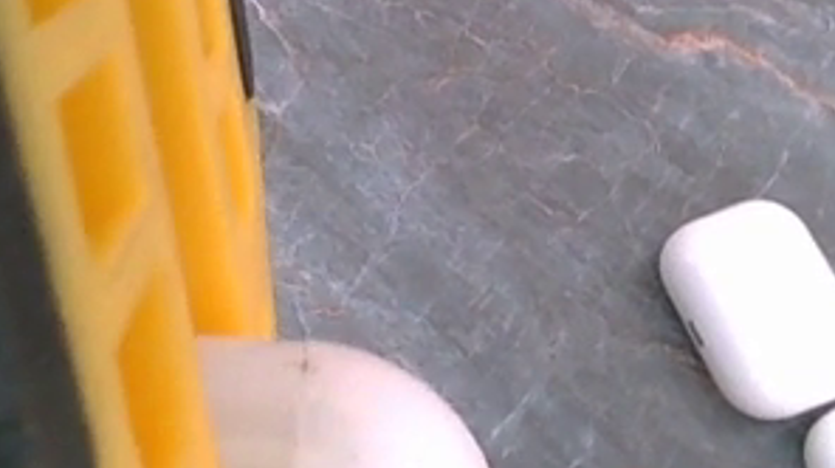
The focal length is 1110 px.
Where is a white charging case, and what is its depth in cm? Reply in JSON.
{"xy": [779, 331], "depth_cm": 29.9}
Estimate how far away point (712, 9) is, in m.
0.365
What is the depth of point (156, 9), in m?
0.073
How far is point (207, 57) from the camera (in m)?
0.079
